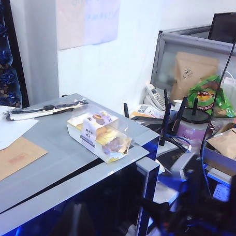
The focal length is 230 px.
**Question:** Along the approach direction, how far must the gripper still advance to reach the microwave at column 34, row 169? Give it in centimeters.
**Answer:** 25.6 cm

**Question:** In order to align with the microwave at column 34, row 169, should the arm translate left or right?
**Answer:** left

